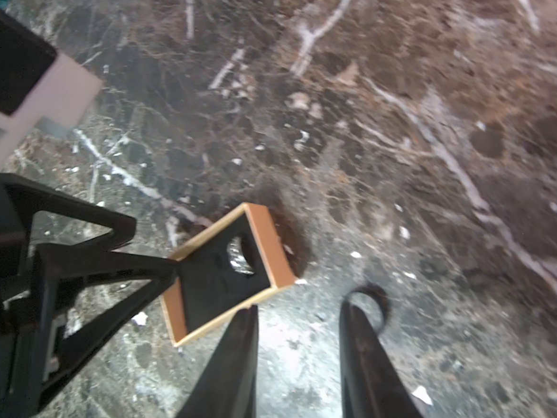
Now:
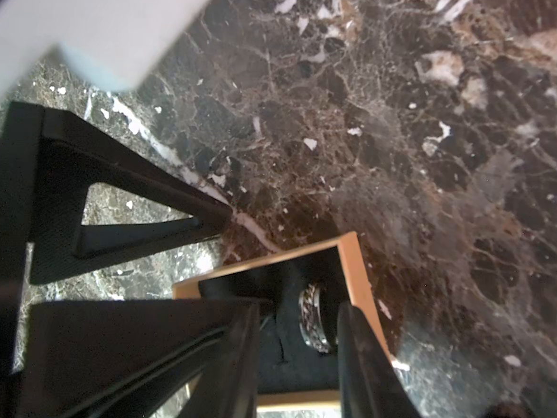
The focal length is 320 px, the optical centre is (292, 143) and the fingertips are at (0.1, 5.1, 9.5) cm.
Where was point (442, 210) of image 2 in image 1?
[309, 180]
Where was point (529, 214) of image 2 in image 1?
[350, 169]
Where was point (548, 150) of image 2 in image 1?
[353, 132]
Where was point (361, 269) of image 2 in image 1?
[267, 224]
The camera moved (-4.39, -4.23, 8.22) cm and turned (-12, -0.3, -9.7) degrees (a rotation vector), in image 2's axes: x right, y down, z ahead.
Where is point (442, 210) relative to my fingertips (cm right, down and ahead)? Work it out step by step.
Same point in image 1: (309, 180)
Lens distortion: small
With the camera's turn undone = (309, 180) rotated by (12, 0.3, 9.7) degrees = (310, 116)
Disparity in x = 310 - 442 = -132 px
Pixels from centre = 310 - 292 = 18 px
Depth = (focal length * move right - pixels from centre * move ahead) / disparity = (320 * (-4.39) - 18 * 8.22) / (-132) = (-1404.8 - 147.96) / (-132) = -1552.76 / (-132) = 11.8 cm
Right of the camera ~ 5.5 cm
Down from the camera ~ 2.3 cm
From the fingertips = (right, down, depth) - fingertips = (5.5, 2.3, 11.8) - (0.1, 5.1, 9.5) = (5.4, -2.8, 2.3) cm
Is that point where the fingertips would close? no
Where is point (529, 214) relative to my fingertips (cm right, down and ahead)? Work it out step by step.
Same point in image 1: (350, 169)
Lens distortion: small
With the camera's turn undone = (350, 169) rotated by (12, 0.3, 9.7) degrees = (352, 112)
Disparity in x = 352 - 529 = -177 px
Pixels from centre = 352 - 292 = 60 px
Depth = (focal length * move right - pixels from centre * move ahead) / disparity = (320 * (-4.39) - 60 * 8.22) / (-177) = (-1404.8 - 493.2) / (-177) = -1898 / (-177) = 10.7 cm
Right of the camera ~ 7.9 cm
Down from the camera ~ 2.2 cm
From the fingertips = (right, down, depth) - fingertips = (7.9, 2.2, 10.7) - (0.1, 5.1, 9.5) = (7.8, -2.9, 1.2) cm
Is that point where the fingertips would close? no
